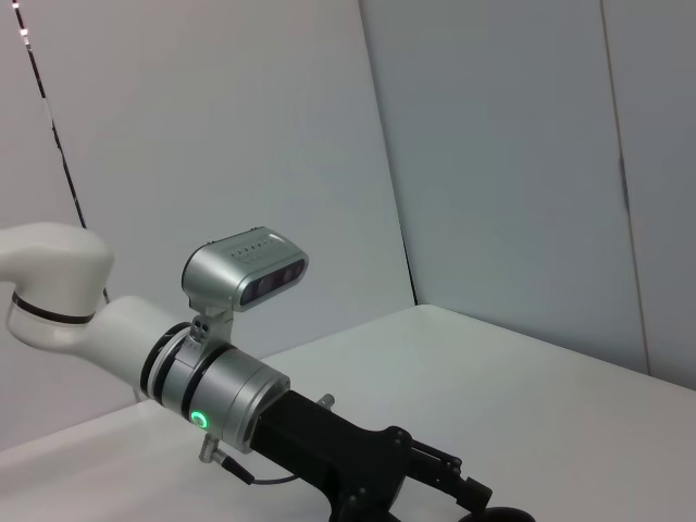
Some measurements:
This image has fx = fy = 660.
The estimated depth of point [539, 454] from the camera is 20.7 inches.
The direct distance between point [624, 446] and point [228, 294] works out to 12.9 inches.
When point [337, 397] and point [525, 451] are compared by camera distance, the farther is point [337, 397].
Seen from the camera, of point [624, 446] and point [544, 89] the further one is point [544, 89].
